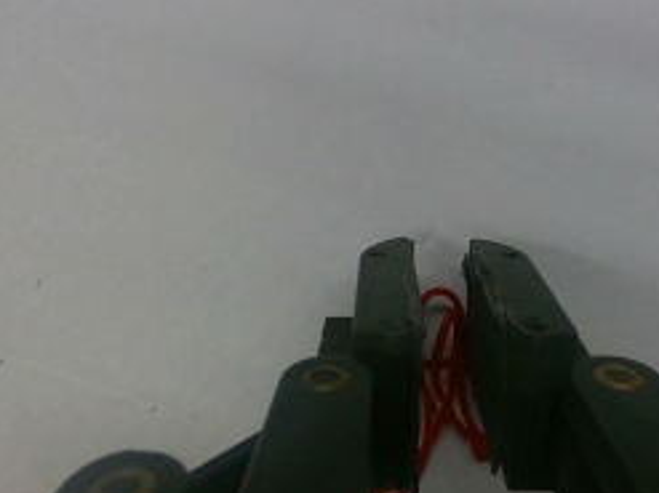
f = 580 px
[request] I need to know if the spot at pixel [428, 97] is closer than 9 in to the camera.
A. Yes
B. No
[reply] A
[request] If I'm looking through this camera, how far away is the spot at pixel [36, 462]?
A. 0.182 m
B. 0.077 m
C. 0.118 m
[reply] C
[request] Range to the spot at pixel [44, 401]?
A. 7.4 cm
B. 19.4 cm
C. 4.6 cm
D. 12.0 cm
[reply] D
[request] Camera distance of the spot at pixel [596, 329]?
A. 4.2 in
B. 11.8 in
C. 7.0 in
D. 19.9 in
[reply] A
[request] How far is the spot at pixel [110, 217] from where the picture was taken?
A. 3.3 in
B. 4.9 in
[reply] B
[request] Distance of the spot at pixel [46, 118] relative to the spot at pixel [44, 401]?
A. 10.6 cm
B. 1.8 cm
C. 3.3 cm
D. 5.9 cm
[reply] D
